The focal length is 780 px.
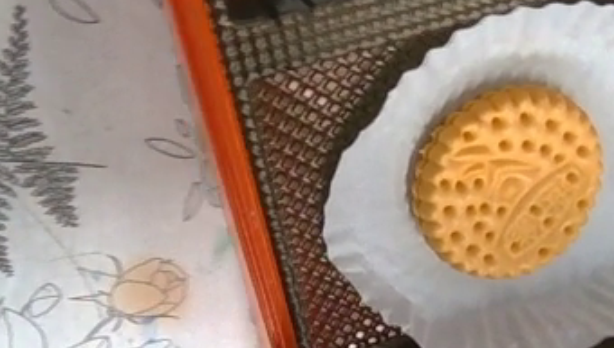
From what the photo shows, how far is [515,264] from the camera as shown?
0.19 m

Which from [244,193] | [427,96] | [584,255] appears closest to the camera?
[244,193]

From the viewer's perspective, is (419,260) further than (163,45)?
Yes

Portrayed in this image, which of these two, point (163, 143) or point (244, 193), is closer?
point (244, 193)

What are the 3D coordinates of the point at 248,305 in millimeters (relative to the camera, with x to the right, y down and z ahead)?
(-15, 34, 199)

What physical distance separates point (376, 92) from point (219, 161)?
0.04m

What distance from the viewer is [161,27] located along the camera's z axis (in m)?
0.17

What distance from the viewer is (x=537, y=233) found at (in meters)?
0.19

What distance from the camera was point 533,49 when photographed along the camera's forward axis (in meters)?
0.18

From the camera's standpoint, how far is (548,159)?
183mm

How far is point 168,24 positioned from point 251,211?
0.05 meters

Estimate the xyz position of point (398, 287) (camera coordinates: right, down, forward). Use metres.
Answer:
(0.023, 0.029, 0.192)

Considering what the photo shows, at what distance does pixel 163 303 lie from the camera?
0.19 meters

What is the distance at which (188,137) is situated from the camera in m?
0.18

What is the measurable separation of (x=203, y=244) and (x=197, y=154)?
23 millimetres

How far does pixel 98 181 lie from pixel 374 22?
0.238 ft

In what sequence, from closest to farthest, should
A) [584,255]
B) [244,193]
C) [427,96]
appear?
[244,193] → [427,96] → [584,255]

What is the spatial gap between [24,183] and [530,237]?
4.71 inches

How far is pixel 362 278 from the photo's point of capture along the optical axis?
0.19 meters

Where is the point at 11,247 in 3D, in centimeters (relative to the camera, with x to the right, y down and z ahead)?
(-6.8, 1.7, 17.8)

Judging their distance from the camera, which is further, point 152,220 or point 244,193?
point 152,220

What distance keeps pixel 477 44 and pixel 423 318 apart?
0.225 feet

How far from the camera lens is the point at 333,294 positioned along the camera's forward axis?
193 millimetres
